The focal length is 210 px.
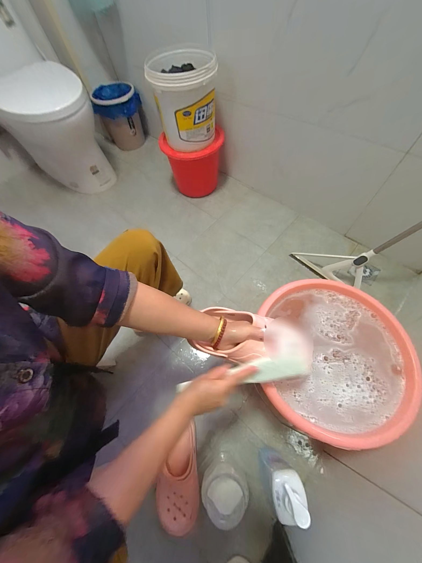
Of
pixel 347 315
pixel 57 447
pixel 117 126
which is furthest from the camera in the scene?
pixel 117 126

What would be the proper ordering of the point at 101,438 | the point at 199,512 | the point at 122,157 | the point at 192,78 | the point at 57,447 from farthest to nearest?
the point at 122,157, the point at 192,78, the point at 199,512, the point at 101,438, the point at 57,447

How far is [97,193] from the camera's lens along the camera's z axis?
1.295 m

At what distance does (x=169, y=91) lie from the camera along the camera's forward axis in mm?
759

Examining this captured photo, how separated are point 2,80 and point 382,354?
1.991 meters

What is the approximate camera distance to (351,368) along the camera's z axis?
462 mm

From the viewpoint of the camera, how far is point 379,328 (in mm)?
498

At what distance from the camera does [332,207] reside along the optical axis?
101.5cm

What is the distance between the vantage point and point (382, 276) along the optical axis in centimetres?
91.2

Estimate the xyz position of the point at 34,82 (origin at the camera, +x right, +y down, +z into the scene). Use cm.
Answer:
(-92.7, -104.7, 108.7)

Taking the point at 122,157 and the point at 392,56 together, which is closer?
the point at 392,56

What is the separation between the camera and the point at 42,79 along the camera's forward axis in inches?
42.52

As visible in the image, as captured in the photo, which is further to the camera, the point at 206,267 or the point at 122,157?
the point at 122,157

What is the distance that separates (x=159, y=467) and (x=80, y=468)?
19.0cm

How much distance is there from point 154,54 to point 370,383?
132.6 centimetres

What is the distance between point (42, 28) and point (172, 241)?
57.14 inches

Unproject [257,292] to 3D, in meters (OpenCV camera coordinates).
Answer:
(0.204, 0.048, 0.897)

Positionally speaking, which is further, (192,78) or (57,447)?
(192,78)

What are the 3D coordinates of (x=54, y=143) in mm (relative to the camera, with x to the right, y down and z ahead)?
(-776, -683, 1023)

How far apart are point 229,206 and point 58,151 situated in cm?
92.6

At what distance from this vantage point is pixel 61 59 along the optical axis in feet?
4.171

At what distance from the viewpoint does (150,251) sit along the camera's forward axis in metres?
0.442

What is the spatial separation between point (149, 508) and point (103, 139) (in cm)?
203.6
